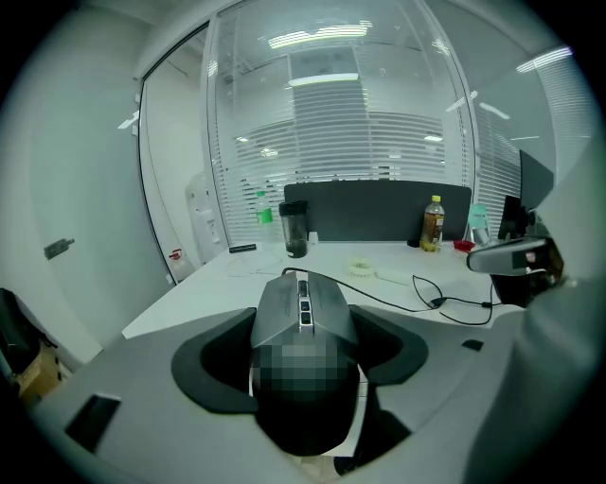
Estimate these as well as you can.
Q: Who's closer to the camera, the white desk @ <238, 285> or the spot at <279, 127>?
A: The white desk @ <238, 285>
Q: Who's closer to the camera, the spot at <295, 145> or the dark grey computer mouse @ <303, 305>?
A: The dark grey computer mouse @ <303, 305>
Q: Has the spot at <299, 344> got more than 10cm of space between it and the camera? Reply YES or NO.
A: NO
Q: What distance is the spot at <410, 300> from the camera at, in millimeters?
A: ~260mm
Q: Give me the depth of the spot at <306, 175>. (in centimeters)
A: ~56.8cm
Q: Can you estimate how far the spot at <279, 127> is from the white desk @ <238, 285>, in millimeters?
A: ~635mm
